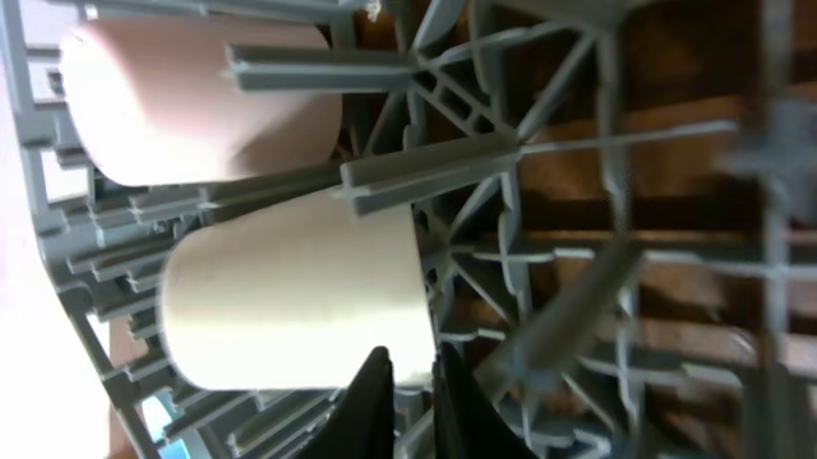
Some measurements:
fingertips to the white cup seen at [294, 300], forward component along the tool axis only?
2.5 centimetres along the approach axis.
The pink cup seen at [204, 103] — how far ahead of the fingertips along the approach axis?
I'd say 7.2 centimetres.
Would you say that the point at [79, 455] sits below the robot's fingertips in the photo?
Yes.
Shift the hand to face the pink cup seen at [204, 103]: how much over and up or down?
6.8 centimetres left and 5.1 centimetres up, roughly.
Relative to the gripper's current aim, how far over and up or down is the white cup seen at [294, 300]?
3.1 centimetres left and 0.4 centimetres up.
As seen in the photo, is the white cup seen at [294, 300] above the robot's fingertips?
Yes.
